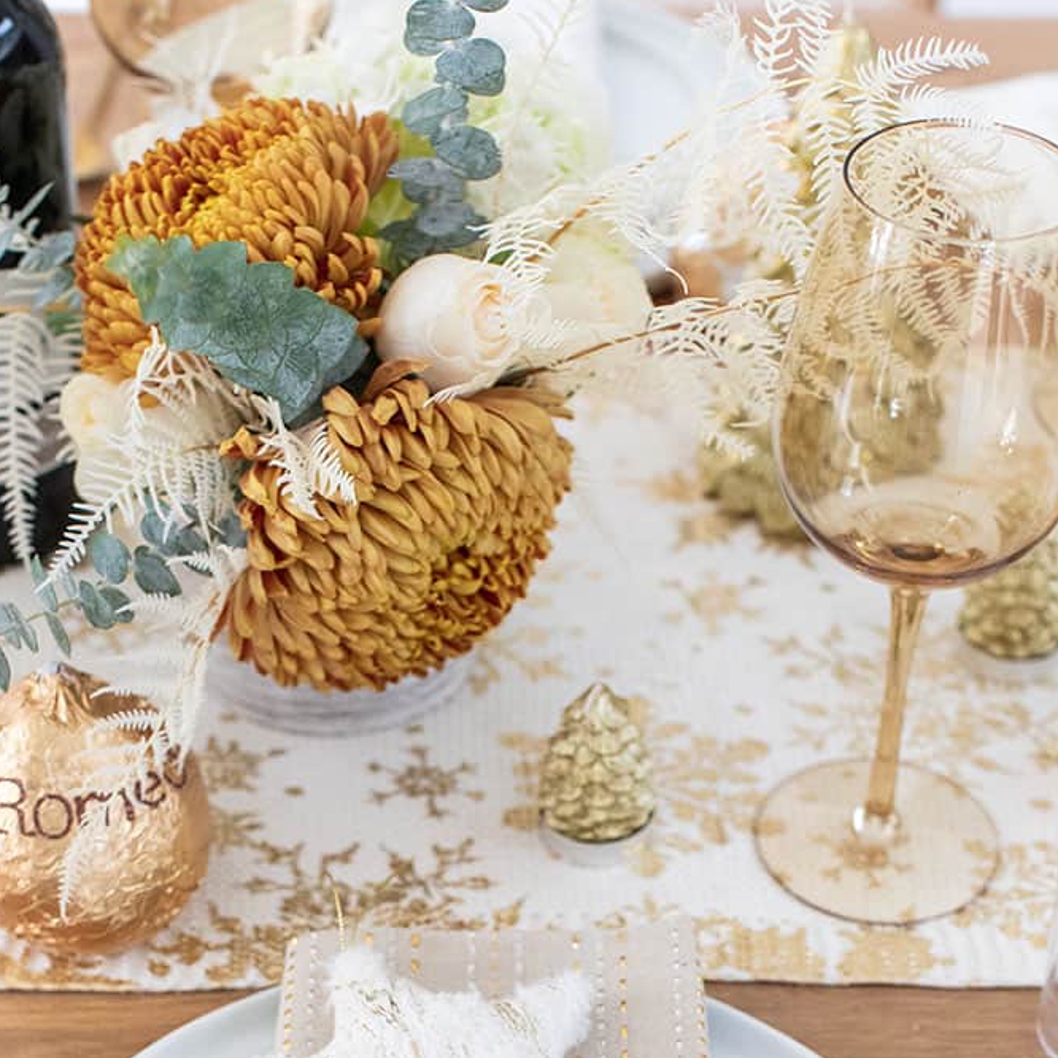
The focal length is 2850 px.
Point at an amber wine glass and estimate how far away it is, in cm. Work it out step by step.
Pixel: (930, 456)
Edge pixels: (866, 920), (969, 124)
Apparent size = √((969 − 866)² + (920 − 124)²) = 803 px
Real size ≈ 23.2 cm
Depth = focal length × real size ÷ apparent size = 2850 × 23.2 ÷ 803 = 82.3 cm
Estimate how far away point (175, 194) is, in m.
0.836
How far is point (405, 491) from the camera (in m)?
0.835
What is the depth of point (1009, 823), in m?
0.954
